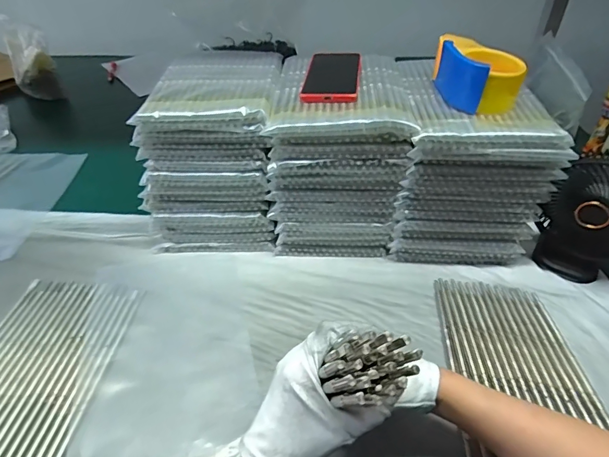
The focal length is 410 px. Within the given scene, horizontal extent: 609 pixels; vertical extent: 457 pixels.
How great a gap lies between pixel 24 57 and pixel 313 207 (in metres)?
0.926

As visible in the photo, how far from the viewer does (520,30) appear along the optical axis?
975 mm

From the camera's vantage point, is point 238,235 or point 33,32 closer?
point 238,235

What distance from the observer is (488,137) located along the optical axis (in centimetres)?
48.8

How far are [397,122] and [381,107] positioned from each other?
36 millimetres

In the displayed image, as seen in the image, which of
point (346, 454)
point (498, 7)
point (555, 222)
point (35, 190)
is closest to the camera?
point (346, 454)

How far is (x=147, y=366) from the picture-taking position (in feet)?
1.597

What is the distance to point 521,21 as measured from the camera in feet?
3.177

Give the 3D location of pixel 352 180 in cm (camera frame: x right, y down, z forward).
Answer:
(6.6, -6.6, 56.2)

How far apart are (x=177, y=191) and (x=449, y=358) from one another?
0.431m

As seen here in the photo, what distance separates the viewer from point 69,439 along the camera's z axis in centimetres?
41.2

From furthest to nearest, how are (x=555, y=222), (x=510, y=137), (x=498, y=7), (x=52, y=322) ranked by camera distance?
(x=498, y=7)
(x=555, y=222)
(x=52, y=322)
(x=510, y=137)

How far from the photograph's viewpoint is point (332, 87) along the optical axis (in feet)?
2.652

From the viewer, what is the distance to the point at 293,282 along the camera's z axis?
61.1 centimetres

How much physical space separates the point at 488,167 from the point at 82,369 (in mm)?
544

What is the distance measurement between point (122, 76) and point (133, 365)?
1.038 m

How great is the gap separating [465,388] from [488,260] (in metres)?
0.310

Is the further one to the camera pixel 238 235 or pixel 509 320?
pixel 238 235

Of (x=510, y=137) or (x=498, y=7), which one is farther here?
(x=498, y=7)

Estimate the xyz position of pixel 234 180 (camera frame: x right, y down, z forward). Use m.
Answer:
(-0.099, -0.068, 0.589)

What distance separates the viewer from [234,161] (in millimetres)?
574

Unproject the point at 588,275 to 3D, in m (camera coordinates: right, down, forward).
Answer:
(0.418, 0.069, 0.609)

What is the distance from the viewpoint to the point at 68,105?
1.197 m
